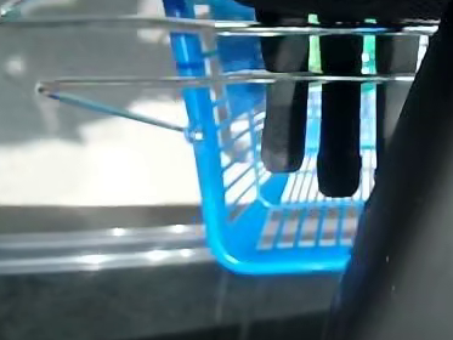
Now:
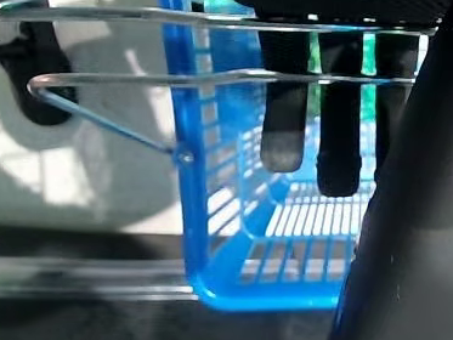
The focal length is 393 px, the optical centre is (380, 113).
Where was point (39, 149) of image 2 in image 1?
out of view
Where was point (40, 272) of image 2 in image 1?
out of view
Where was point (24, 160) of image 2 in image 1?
out of view
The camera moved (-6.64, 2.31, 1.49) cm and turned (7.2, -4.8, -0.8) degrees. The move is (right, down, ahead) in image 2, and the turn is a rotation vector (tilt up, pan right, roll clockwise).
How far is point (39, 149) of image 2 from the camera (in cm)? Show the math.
Same point in image 1: out of view, so can't triangulate
Depth by eye ≈ 54.6 cm
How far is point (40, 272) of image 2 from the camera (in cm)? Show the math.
Same point in image 1: out of view, so can't triangulate
Depth by eye ≈ 47.2 cm
